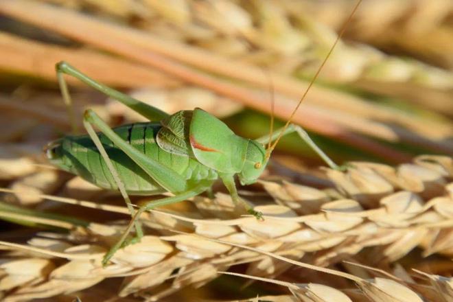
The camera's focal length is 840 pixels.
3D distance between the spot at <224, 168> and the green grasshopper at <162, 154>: 0.3 inches
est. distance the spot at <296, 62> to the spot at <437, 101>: 1.0 inches
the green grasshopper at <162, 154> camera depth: 4.2 inches
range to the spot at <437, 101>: 5.2 inches
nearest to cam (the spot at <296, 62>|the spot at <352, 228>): the spot at <352, 228>
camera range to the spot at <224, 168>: 4.1 inches
